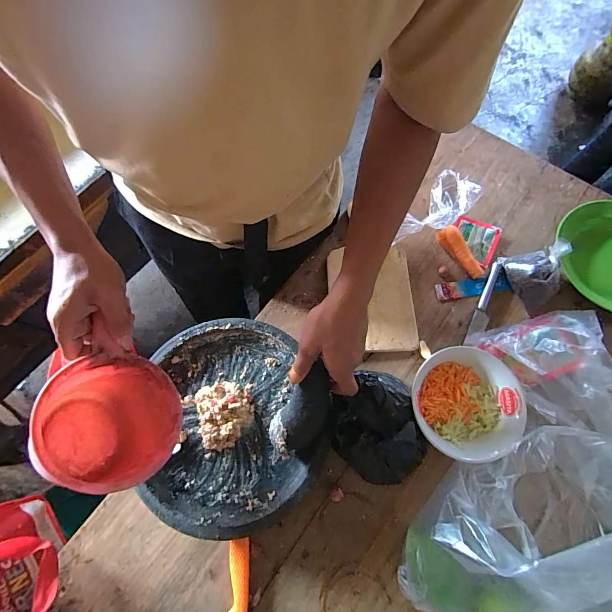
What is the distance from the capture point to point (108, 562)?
48.6 centimetres

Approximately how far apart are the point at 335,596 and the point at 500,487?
265 mm

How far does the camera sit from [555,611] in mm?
348

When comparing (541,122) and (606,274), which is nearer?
(606,274)

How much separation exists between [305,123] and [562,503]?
592mm

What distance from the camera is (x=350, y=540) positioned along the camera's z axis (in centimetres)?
49.1

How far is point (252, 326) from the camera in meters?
0.533

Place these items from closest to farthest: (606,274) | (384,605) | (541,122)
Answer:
(384,605) → (606,274) → (541,122)

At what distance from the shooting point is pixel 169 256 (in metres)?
0.591

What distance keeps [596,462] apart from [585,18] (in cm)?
259.7

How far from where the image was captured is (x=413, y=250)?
62.7cm

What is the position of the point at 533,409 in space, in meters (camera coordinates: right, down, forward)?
(0.311, 0.141, 0.474)

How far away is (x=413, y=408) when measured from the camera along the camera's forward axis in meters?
0.495

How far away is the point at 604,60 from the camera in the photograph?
1.506 meters

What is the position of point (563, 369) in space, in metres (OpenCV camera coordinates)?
(0.380, 0.094, 0.511)

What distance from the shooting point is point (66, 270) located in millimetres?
359

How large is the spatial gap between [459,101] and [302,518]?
54.1 centimetres

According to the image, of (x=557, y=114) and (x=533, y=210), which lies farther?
(x=557, y=114)

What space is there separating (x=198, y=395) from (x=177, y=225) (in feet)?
0.809

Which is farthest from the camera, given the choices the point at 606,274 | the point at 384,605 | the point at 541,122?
the point at 541,122

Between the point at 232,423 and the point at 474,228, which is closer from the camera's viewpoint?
the point at 232,423

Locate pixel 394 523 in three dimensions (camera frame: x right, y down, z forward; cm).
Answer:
(12.6, 30.9, 49.3)

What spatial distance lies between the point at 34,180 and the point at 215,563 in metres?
0.522
